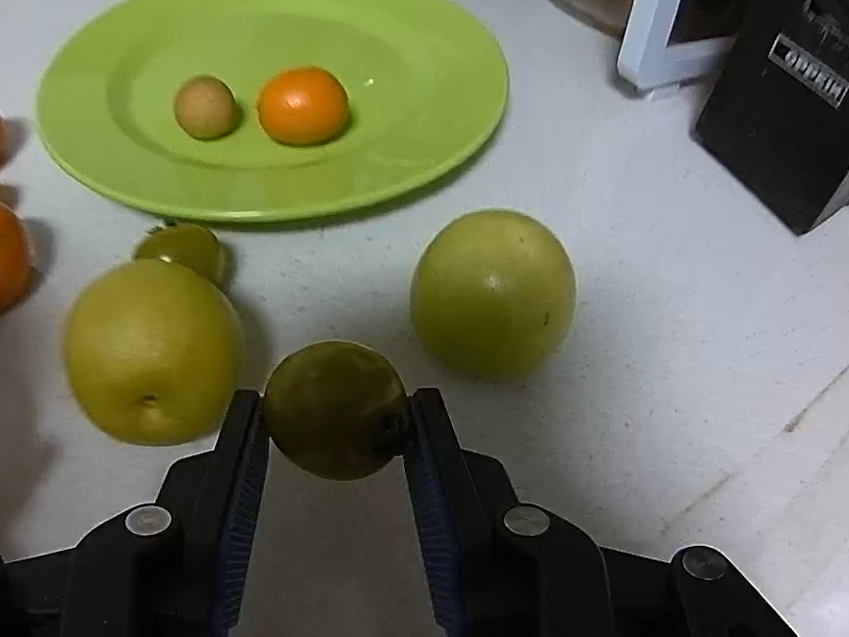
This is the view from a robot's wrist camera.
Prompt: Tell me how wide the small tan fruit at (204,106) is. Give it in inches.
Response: approximately 1.2 inches

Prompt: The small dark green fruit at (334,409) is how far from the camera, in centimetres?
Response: approximately 10.7 centimetres

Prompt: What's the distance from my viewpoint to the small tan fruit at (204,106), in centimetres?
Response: approximately 23.6 centimetres

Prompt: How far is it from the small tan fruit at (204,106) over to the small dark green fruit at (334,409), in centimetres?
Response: approximately 16.3 centimetres

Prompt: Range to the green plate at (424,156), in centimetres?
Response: approximately 22.1 centimetres

